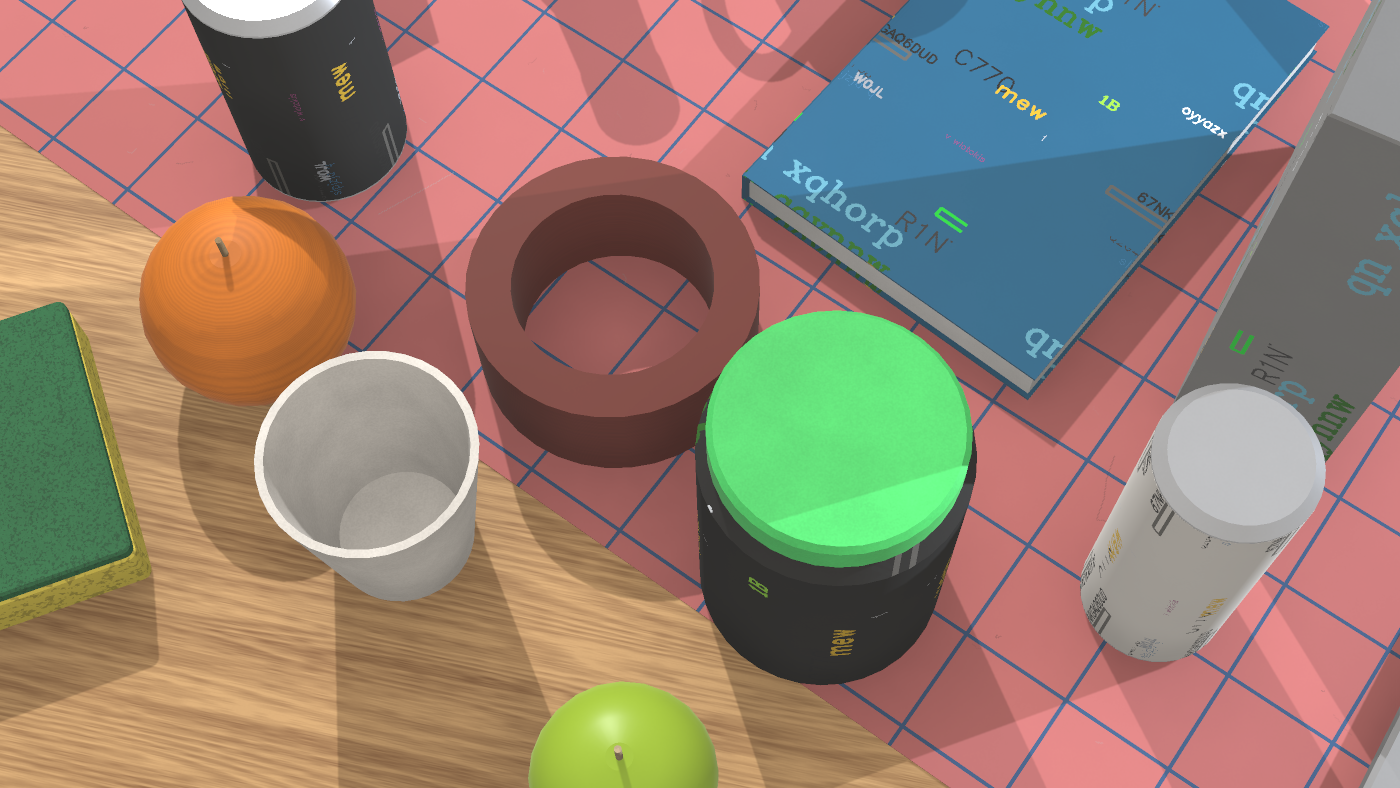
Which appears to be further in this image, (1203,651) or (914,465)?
(1203,651)

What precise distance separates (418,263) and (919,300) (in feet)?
0.66

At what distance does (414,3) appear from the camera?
0.80 metres

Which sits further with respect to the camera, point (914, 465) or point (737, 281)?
point (737, 281)

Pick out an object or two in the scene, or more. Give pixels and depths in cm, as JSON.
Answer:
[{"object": "jar", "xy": [830, 494], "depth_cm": 55.7}]

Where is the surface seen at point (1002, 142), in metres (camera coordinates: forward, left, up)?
(0.746, -0.122, 0.101)

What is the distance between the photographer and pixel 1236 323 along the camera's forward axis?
0.63 metres

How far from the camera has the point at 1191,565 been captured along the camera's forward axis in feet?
1.91

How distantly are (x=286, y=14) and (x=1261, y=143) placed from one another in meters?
0.40

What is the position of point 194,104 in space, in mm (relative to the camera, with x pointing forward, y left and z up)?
(781, 214, 122)

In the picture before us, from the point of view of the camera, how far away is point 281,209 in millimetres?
687

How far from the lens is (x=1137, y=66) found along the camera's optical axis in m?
0.76

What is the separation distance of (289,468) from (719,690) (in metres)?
0.17

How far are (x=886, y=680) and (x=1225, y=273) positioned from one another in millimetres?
220

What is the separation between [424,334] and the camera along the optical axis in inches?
28.92

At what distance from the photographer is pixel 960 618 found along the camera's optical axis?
26.88 inches

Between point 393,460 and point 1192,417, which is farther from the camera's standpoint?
point 393,460

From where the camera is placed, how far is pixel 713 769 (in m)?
0.62
